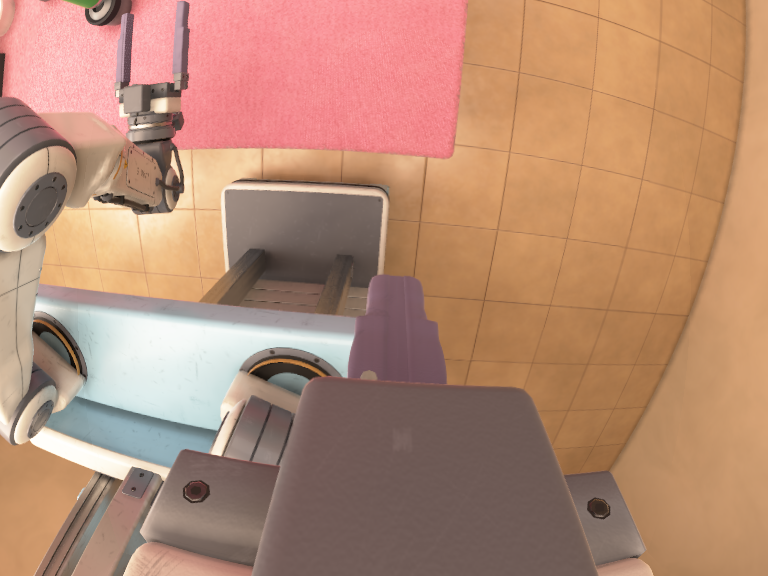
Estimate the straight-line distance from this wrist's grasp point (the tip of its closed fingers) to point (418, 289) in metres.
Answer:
0.02

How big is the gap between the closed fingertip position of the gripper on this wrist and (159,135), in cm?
42.5

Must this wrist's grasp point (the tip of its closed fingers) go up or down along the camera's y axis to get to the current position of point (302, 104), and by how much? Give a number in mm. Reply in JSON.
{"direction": "up", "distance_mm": 308}

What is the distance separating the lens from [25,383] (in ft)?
0.95

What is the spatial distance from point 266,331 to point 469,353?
1399mm

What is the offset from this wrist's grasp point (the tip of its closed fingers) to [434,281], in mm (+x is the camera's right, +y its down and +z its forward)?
(194, -28, 1361)

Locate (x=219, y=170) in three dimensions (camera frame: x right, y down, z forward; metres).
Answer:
(-0.629, -0.449, 1.356)

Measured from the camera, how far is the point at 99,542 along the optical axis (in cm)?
27.8

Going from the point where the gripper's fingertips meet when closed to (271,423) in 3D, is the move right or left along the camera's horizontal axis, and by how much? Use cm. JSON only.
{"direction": "left", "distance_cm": 9.8}

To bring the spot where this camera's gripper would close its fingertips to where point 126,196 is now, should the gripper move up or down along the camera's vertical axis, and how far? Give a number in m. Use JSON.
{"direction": "up", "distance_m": 0.097}

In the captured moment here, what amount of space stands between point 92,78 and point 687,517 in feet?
8.78

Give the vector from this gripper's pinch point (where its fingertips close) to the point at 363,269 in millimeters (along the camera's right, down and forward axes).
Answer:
(-72, -63, 1108)

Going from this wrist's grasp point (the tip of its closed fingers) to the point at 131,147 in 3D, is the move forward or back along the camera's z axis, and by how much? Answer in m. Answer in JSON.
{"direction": "forward", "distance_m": 0.157}

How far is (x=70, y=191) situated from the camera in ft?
0.72

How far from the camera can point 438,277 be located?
1.52m

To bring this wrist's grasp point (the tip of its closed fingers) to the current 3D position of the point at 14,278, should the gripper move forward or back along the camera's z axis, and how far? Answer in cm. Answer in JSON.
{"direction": "forward", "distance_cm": 4.5}

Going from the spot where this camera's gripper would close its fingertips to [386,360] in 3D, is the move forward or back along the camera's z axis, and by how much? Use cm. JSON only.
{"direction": "back", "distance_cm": 6.1}

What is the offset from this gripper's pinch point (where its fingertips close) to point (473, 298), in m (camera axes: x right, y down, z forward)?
(0.359, 0.040, 1.388)

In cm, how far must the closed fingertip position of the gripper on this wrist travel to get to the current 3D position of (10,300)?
32.1

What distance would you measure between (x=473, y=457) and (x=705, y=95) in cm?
193.9
